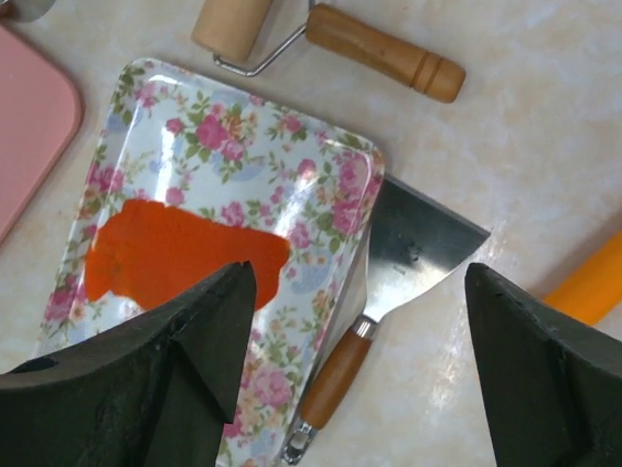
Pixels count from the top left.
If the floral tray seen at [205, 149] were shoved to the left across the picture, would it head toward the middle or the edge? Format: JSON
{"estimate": "the edge"}
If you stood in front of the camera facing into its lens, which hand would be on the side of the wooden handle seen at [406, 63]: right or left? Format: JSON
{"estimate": "left"}
